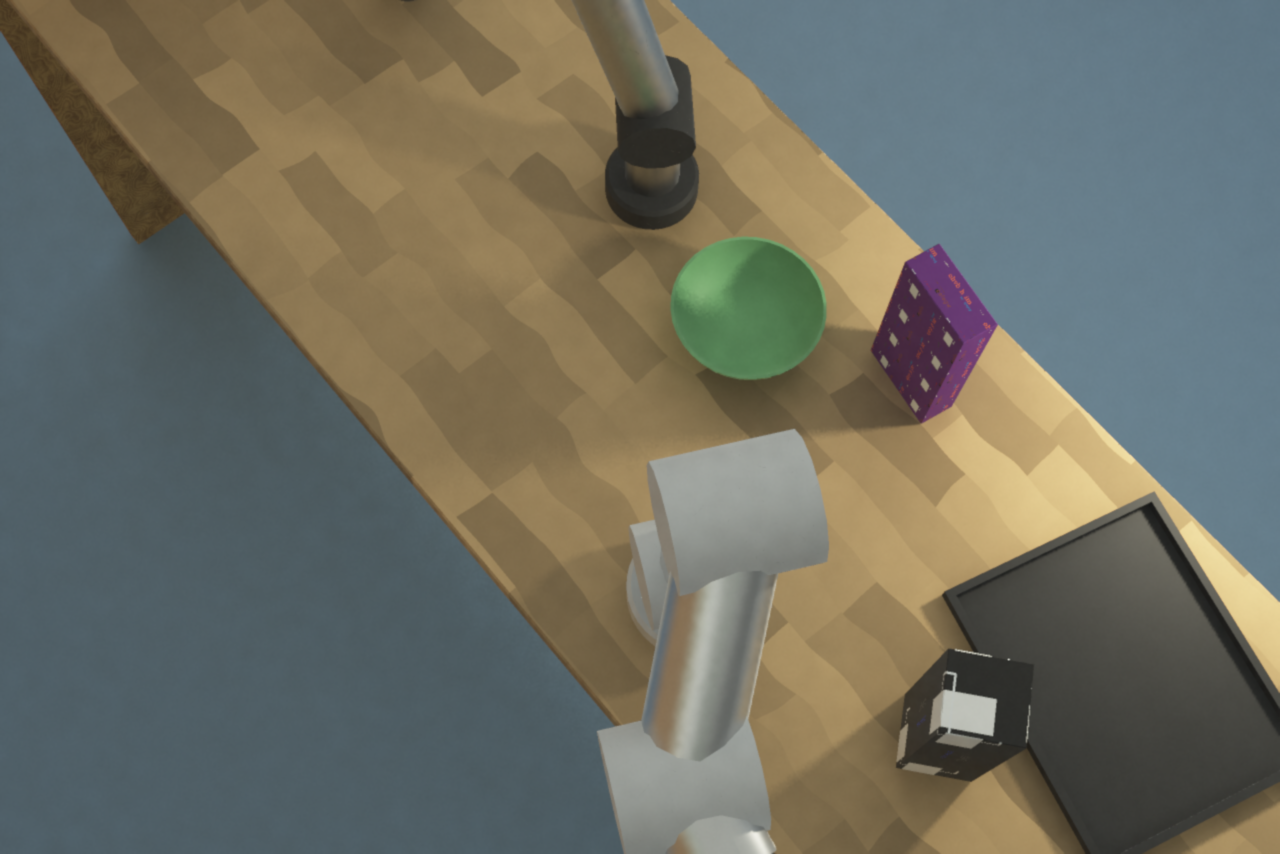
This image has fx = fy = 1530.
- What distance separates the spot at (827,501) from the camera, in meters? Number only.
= 1.43
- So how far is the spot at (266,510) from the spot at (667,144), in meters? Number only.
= 1.05
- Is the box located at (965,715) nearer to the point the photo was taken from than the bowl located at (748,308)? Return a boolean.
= True
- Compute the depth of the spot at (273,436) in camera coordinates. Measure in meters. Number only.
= 2.23
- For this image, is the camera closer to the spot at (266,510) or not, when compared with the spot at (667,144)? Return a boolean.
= False
